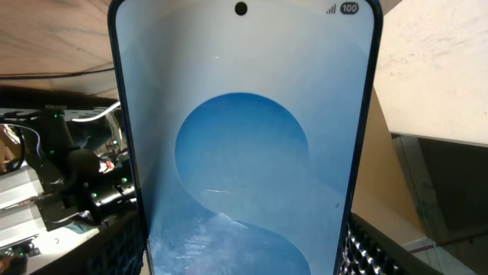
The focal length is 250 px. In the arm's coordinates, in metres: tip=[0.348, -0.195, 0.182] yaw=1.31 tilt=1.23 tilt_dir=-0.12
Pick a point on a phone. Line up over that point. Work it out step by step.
Phone: pixel (246, 72)
Where the gripper would land: (243, 225)
Gap right in the image ~ 0.020 m
Gap up in the image ~ 0.019 m
Image right, in the arm's axes = (cos(yaw), sin(yaw)) = (cos(1.31), sin(1.31)) = (0.258, 0.966)
Image up, in the arm's axes = (-sin(yaw), cos(yaw)) = (-0.966, 0.258)
Move = gap right * image right + gap up * image up = 0.020 * (0.258, 0.966) + 0.019 * (-0.966, 0.258) = (-0.013, 0.024) m
Target = tip + move = (0.348, -0.195) + (-0.013, 0.024) = (0.335, -0.171) m
Length of the move = sqrt((-0.013)**2 + 0.024**2) = 0.027 m
Lined up to begin with (within 0.02 m)? 0.027 >= 0.02, so no
